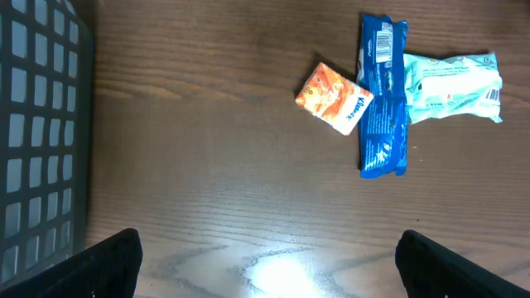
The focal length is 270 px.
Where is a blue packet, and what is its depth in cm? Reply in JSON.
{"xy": [383, 123], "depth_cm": 29.7}
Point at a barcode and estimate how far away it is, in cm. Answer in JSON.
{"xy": [383, 37], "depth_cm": 29.6}
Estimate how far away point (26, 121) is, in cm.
21.9
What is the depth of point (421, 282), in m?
0.082
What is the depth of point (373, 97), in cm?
30.2
